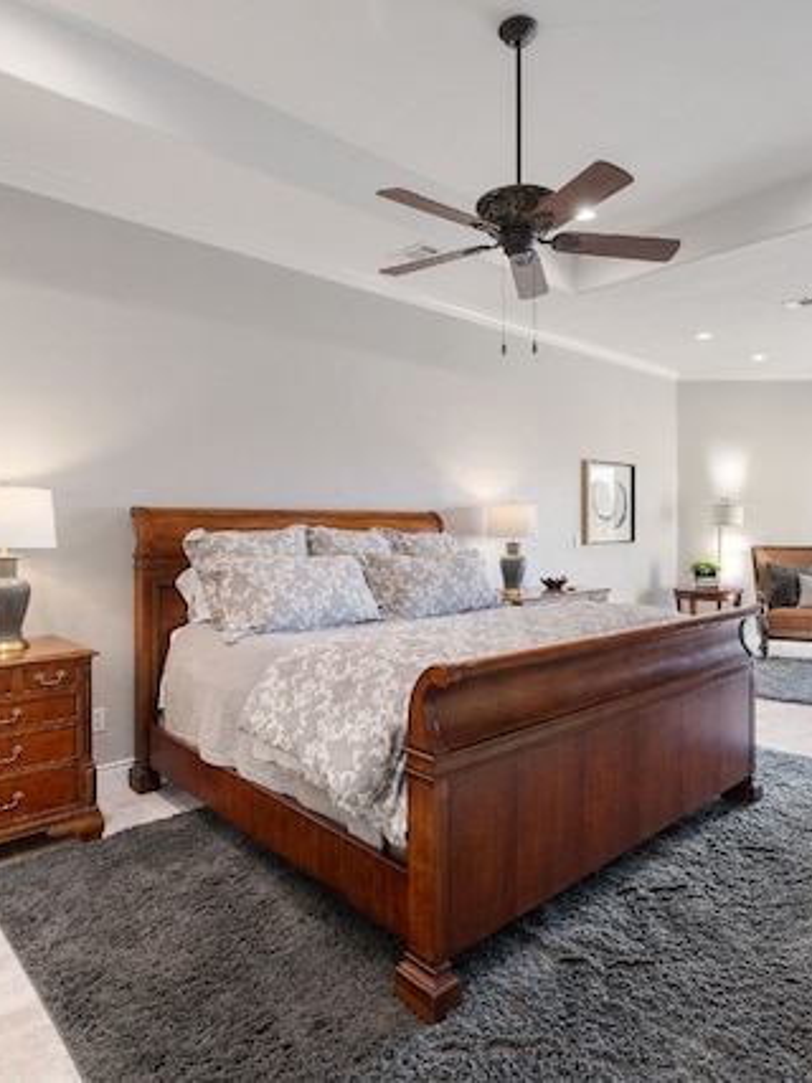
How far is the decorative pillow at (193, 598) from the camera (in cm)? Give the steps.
Opposite edges: (184, 569), (203, 622)
Actual size: about 26.4 cm
Size in the image = sqrt((203 - 184)^2 + (622 - 569)^2) = 56 px
Focal length: about 710 px
Depth = focal length * actual size / size in the image = 710 * 26.4 / 56 = 334.7 cm
